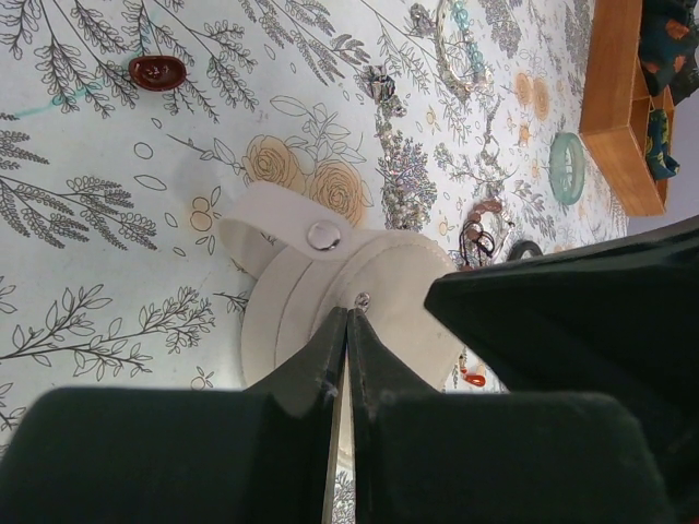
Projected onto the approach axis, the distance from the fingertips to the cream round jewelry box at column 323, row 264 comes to 2 cm.
